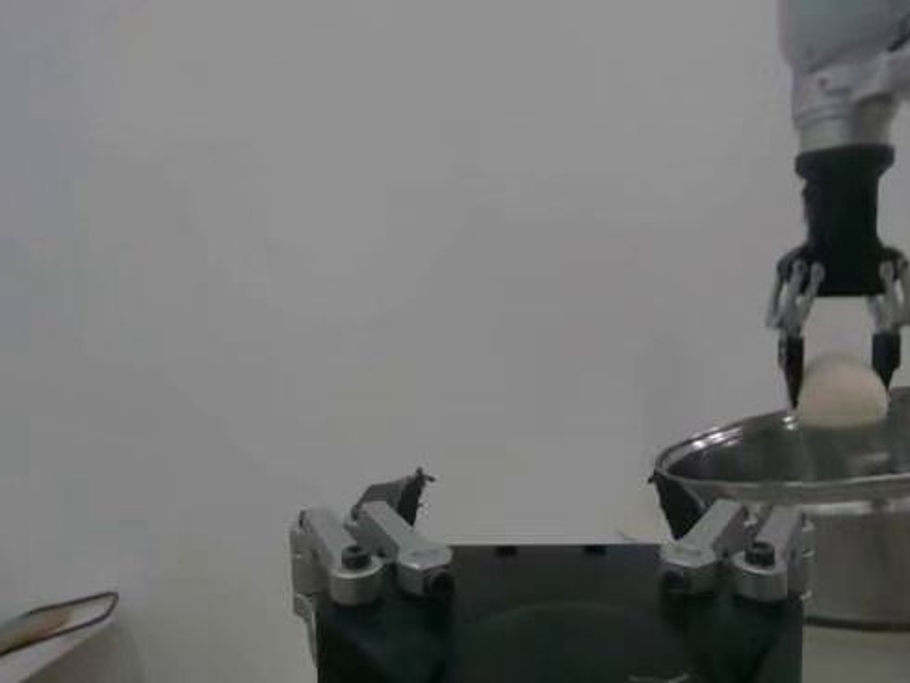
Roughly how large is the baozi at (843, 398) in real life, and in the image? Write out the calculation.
Physical size ≈ 5.5 cm
Edge pixels: (843, 353), (843, 427)
Apparent size = 427 - 353 = 74 px
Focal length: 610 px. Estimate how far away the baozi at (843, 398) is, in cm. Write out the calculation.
Distance from the camera = focal length × physical size / apparent size = 610 × 5.5 / 74 = 45.3 cm
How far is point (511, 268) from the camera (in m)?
0.697
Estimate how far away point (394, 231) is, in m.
0.689
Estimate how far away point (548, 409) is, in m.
0.697
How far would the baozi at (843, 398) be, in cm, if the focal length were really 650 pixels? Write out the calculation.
Distance from the camera = focal length × physical size / apparent size = 650 × 5.5 / 74 = 48.3 cm
